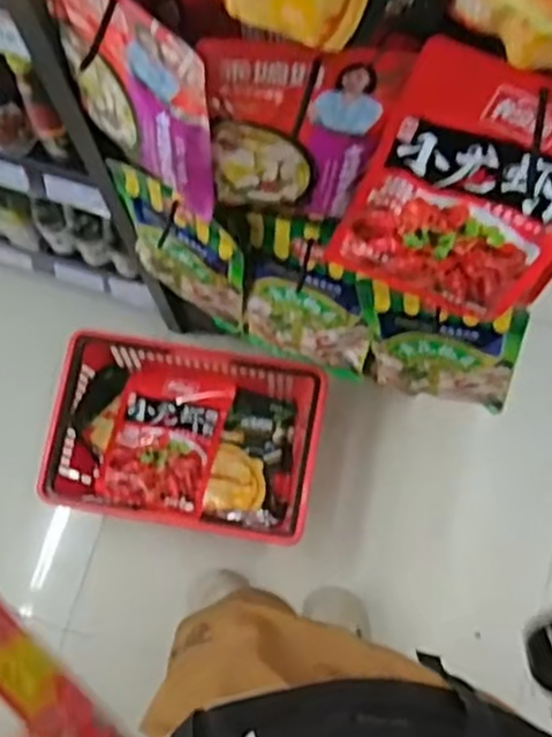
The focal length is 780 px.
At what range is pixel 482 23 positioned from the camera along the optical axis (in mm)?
495

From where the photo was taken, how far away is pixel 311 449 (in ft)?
4.008

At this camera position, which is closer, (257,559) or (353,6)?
(353,6)

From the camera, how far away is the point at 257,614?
0.709 meters

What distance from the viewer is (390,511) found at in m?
1.337

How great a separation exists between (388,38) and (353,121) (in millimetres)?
67

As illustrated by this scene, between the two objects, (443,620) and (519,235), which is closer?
(519,235)

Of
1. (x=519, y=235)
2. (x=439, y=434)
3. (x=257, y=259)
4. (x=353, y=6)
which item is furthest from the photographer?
(x=439, y=434)

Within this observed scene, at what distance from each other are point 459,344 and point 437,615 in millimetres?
649

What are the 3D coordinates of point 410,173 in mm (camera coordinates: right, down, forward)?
(109, -156, 648)

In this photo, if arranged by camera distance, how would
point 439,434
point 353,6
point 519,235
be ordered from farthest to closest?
point 439,434 > point 519,235 > point 353,6

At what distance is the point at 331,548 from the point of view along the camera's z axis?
52.79 inches

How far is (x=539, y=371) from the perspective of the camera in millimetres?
1394

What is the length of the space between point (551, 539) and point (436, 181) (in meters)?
0.914

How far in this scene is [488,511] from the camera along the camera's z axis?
1.397 m

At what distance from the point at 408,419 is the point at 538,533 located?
1.013ft

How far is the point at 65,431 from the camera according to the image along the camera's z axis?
124.0 cm

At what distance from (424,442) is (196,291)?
1.865 ft

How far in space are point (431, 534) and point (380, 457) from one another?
0.174 m

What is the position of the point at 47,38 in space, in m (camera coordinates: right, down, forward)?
(-0.194, -0.279, 0.695)

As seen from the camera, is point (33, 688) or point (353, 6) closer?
point (353, 6)

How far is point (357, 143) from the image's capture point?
65.3 cm

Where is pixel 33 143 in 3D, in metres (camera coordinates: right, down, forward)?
(-0.300, -0.277, 0.999)
